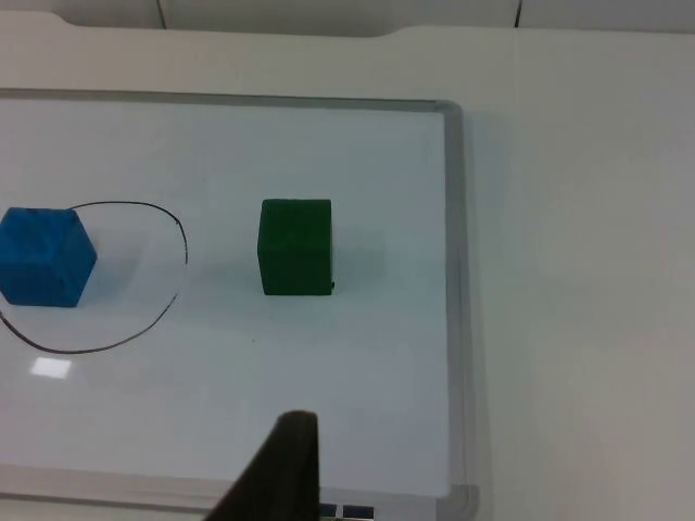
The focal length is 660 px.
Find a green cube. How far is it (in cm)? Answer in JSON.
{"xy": [295, 245], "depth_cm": 43.2}
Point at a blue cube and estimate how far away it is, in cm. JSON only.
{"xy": [43, 256], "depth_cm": 43.3}
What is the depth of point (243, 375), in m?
0.430
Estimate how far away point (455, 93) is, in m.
0.622
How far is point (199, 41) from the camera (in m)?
0.695
